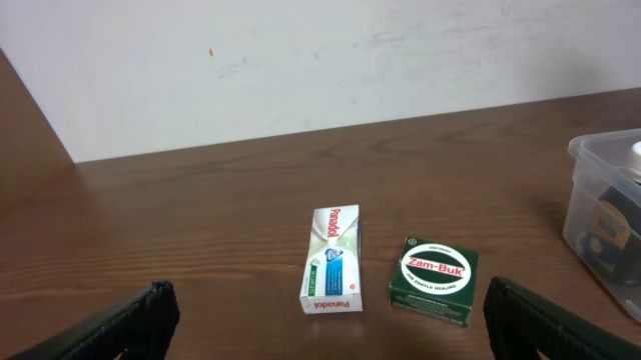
Query: Operator question: is the dark green square box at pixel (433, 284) on the right of the gripper? (Y/N)
Result: Y.
Query: What's the range from the camera to the dark green square box (mm)?
Result: The depth is 260 mm.
